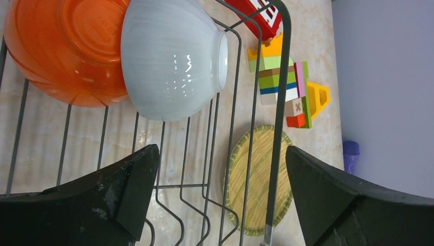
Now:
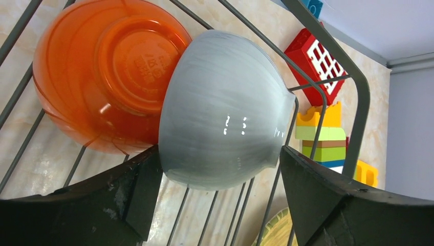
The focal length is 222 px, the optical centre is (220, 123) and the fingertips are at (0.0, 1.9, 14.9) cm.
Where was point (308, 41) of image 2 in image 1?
out of view
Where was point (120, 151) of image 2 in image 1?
[100, 103]
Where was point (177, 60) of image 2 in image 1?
[123, 18]
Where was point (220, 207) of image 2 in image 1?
[196, 138]
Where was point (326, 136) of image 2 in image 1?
[275, 64]
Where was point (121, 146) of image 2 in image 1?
[99, 97]
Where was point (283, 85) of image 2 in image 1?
[213, 25]
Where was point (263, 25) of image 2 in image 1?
out of view
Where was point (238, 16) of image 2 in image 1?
out of view
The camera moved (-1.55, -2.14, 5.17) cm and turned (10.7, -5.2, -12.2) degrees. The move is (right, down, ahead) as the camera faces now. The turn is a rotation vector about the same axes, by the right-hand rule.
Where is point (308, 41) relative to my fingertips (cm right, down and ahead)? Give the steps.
In image 1: out of view, so can't triangulate
Depth by eye ≈ 28.5 cm
Right of the camera = (x - centre x) × depth / focal length = (308 - 220) × 28.5 / 222 = 11.3 cm
Down from the camera = (y - centre y) × depth / focal length = (41 - 123) × 28.5 / 222 = -10.5 cm
From the fingertips = (right, down, depth) - fingertips = (11.3, -10.5, 28.5) - (0.0, 1.9, 14.9) = (11.3, -12.4, 13.6) cm
Would closing now pinch that exact spot? no
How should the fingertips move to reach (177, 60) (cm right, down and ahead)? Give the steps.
In image 1: (123, 18)
Lens distortion: small
Without the rotation = (123, 18) rotated by (-10.7, 5.2, 12.2) degrees = (169, 53)
Shift in x = 169 - 177 = -8 px, too small to triangulate
Depth by eye ≈ 13.0 cm
Right of the camera = (x - centre x) × depth / focal length = (177 - 220) × 13.0 / 222 = -2.5 cm
Down from the camera = (y - centre y) × depth / focal length = (60 - 123) × 13.0 / 222 = -3.7 cm
From the fingertips = (right, down, depth) - fingertips = (-2.5, -3.7, 13.0) - (0.0, 1.9, 14.9) = (-2.5, -5.6, -1.9) cm
Would closing now pinch that exact spot? no
